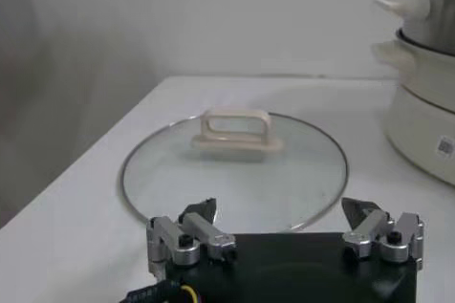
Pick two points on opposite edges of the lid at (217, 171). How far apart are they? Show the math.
Real span ≈ 27.8 cm
Opposite edges: (121, 171), (347, 171)
Apparent span = 347 - 121 = 226 px
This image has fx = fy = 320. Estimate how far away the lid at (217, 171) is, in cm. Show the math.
Distance = focal length · real span / apparent span = 320 · 27.8 / 226 = 39.4 cm
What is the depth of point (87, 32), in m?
0.70
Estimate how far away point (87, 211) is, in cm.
32.7
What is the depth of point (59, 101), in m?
0.79
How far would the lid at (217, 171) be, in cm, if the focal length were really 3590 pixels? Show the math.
Distance = focal length · real span / apparent span = 3590 · 27.8 / 226 = 441.6 cm
